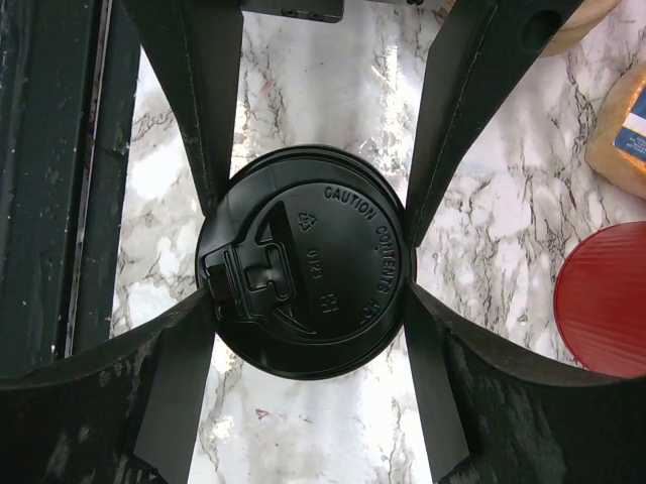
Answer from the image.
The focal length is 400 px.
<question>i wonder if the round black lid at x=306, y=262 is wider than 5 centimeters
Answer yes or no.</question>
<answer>yes</answer>
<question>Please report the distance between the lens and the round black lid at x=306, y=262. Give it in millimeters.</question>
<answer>about 144 millimeters</answer>
